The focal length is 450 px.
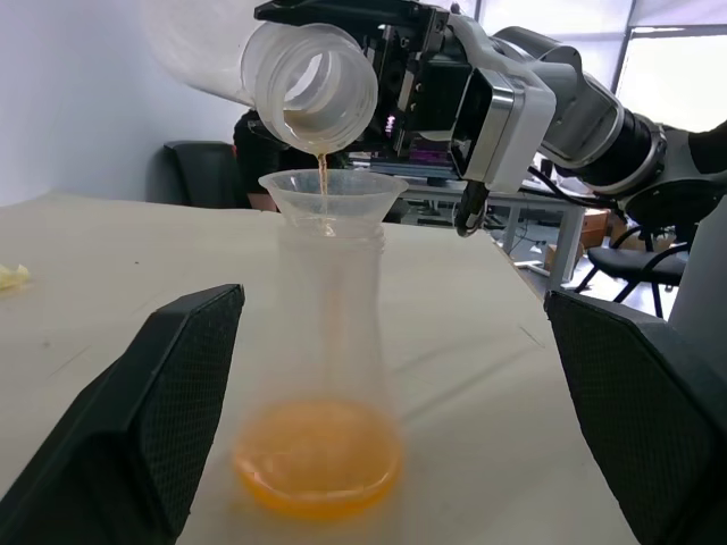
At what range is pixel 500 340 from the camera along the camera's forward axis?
0.38m

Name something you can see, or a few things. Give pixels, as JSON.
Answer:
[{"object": "conical bottle", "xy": [327, 341]}, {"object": "funnel", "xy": [329, 195]}]

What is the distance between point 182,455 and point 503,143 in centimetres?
16.9

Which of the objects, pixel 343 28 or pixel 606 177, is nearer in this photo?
pixel 343 28

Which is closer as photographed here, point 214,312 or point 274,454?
point 214,312

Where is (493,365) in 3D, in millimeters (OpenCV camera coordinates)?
(99, 69, 336)

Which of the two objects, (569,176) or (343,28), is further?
(569,176)

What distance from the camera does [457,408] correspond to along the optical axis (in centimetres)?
28.3

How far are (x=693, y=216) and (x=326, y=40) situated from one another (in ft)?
1.02

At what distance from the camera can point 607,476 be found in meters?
0.08

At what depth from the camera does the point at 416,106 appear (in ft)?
0.64

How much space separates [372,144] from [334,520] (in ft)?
0.56

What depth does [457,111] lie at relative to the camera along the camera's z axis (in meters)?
0.20

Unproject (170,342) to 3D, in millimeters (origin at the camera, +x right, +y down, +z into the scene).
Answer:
(-29, 10, 67)

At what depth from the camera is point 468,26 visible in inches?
8.02

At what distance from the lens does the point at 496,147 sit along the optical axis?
0.621 feet

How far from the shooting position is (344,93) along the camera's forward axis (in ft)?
0.61

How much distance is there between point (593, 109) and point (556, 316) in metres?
0.24
